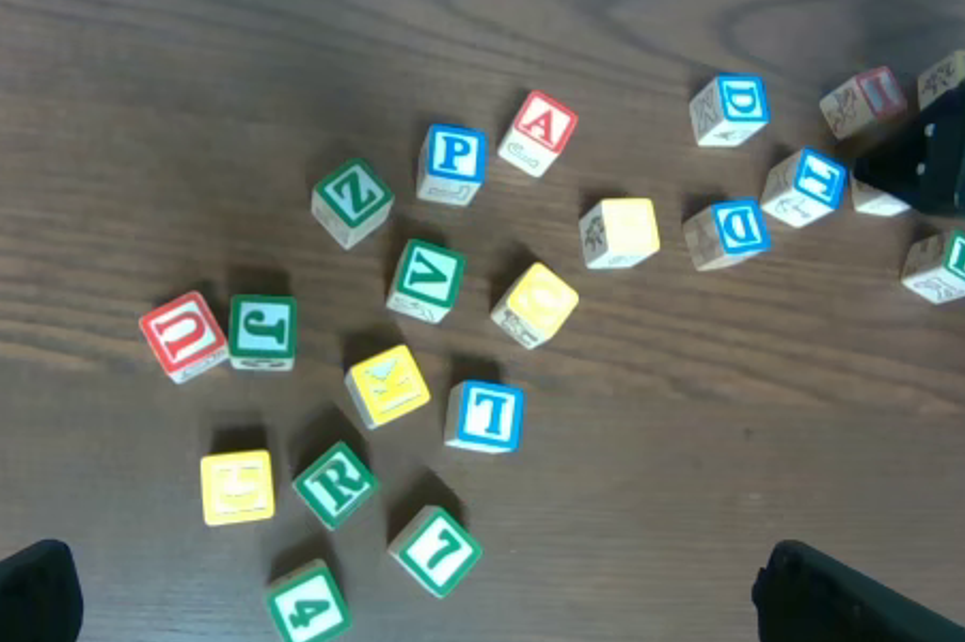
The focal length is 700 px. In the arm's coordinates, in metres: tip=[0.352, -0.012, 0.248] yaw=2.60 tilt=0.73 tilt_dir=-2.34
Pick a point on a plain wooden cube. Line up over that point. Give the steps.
Plain wooden cube: pixel (618, 231)
Spot straight below the gripper: (305, 531)
Offset right in the image ≈ 0.156 m
Offset up in the image ≈ 0.157 m
Image right, in the arm's axes = (cos(yaw), sin(yaw)) = (cos(2.60), sin(2.60)) = (-0.857, 0.516)
Image up, in the arm's axes = (-sin(yaw), cos(yaw)) = (-0.516, -0.857)
Move = offset right * image right + offset up * image up = 0.156 * (-0.857, 0.516) + 0.157 * (-0.516, -0.857) = (-0.215, -0.054) m
New position = tip + move = (0.352, -0.012) + (-0.215, -0.054) = (0.137, -0.066) m
Distance to move = sqrt((-0.215)^2 + (-0.054)^2) = 0.222 m
Lined up before the move (within 0.02 m)? 0.222 >= 0.02, so no
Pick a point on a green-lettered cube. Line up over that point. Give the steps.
Green-lettered cube: pixel (434, 547)
Spot straight below the gripper: (305, 531)
Offset right in the image ≈ 0.057 m
Offset up in the image ≈ -0.005 m
Image right, in the arm's axes = (cos(yaw), sin(yaw)) = (cos(2.60), sin(2.60)) = (-0.857, 0.516)
Image up, in the arm's axes = (-sin(yaw), cos(yaw)) = (-0.516, -0.857)
Move = offset right * image right + offset up * image up = 0.057 * (-0.857, 0.516) + (-0.005) * (-0.516, -0.857) = (-0.046, 0.034) m
New position = tip + move = (0.352, -0.012) + (-0.046, 0.034) = (0.306, 0.022) m
Distance to move = sqrt((-0.046)^2 + 0.034^2) = 0.057 m
Lined up before the move (within 0.02 m)? 0.057 >= 0.02, so no
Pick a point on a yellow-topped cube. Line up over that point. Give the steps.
Yellow-topped cube: pixel (387, 382)
Spot straight below the gripper: (305, 531)
Offset right in the image ≈ 0.033 m
Offset up in the image ≈ 0.069 m
Image right, in the arm's axes = (cos(yaw), sin(yaw)) = (cos(2.60), sin(2.60)) = (-0.857, 0.516)
Image up, in the arm's axes = (-sin(yaw), cos(yaw)) = (-0.516, -0.857)
Move = offset right * image right + offset up * image up = 0.033 * (-0.857, 0.516) + 0.069 * (-0.516, -0.857) = (-0.064, -0.042) m
New position = tip + move = (0.352, -0.012) + (-0.064, -0.042) = (0.288, -0.054) m
Distance to move = sqrt((-0.064)^2 + (-0.042)^2) = 0.077 m
Lined up before the move (within 0.02 m)? 0.077 >= 0.02, so no
